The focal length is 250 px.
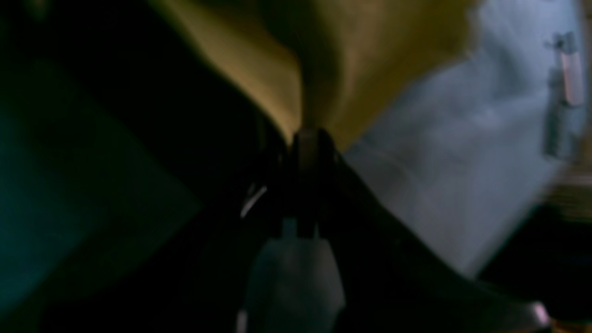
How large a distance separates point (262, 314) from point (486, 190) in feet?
0.774

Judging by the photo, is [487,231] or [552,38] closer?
[487,231]

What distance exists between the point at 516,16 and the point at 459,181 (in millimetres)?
219

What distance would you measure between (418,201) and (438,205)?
0.98 inches

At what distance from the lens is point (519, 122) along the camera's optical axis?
0.915 ft

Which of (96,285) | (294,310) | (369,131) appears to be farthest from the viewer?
(369,131)

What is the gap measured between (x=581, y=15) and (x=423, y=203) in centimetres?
53.9

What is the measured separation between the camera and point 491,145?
24.4cm

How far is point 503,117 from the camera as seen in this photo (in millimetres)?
257

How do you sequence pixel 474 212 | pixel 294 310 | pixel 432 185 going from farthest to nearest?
pixel 474 212
pixel 432 185
pixel 294 310

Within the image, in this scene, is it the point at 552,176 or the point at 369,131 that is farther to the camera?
the point at 552,176

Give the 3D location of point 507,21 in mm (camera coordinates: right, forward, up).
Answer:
(220, 263, 157)

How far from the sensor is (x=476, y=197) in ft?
0.758

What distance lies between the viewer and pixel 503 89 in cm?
25.9

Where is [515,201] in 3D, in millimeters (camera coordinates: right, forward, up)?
(238, 277, -36)

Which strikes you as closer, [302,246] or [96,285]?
[96,285]

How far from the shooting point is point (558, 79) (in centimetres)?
35.1

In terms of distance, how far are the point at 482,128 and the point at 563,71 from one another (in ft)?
0.882

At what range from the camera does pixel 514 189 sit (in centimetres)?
27.5

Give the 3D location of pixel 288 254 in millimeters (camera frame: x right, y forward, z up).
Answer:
(-7, 131, -44)

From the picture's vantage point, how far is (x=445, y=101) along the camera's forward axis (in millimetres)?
205

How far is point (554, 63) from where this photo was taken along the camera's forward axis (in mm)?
342
